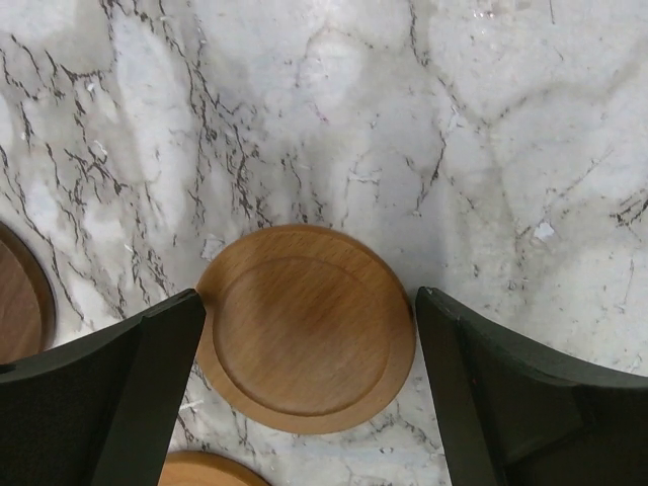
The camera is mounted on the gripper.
the light wooden coaster @ x=185, y=468 left-right relation to gripper: left
range to the smooth wooden coaster @ x=307, y=346 from gripper tips (cm): 2.1
